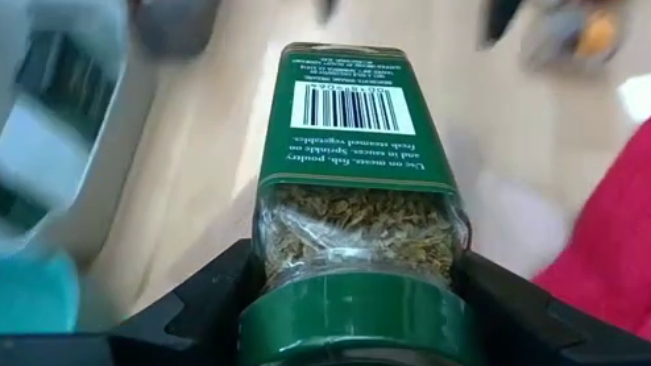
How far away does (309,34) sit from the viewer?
1.251 feet

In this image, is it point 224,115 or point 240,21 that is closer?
point 224,115

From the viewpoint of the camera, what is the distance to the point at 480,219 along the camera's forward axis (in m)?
0.312

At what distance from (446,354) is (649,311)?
283mm

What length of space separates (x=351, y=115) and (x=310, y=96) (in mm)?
13

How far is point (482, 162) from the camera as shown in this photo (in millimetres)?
330

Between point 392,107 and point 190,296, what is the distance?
0.067m

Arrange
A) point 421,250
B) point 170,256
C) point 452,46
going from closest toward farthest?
point 421,250, point 170,256, point 452,46

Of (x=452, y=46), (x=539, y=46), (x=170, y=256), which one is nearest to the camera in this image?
(x=170, y=256)

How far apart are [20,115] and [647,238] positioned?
49.6 cm

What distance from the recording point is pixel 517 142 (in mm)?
336

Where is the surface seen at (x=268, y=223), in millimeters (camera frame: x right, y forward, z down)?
(-12, 84, 8)

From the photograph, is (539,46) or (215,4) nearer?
(539,46)

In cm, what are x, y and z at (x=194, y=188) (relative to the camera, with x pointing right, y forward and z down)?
(-10.3, 32.8, 0.5)

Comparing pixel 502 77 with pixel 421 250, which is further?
pixel 502 77

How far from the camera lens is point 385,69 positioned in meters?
0.126

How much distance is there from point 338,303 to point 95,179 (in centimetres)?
27.1

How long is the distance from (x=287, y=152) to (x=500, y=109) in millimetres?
298

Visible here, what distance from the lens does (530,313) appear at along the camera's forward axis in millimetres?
70

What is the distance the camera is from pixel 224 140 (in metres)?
0.343

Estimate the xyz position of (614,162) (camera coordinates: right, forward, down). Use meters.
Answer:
(0.211, 0.327, -0.015)

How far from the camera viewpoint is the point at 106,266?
30.5cm

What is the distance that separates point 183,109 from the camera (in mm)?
355
